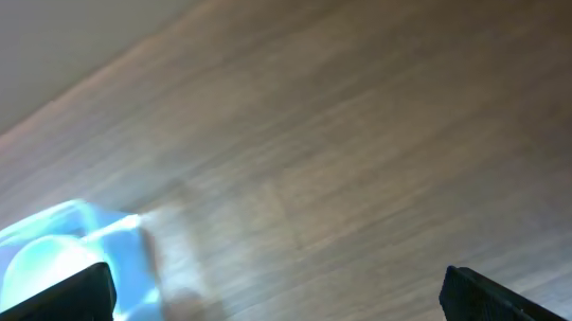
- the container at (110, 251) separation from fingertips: 338 millimeters
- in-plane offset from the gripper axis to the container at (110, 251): 191 millimeters left and 176 millimeters down
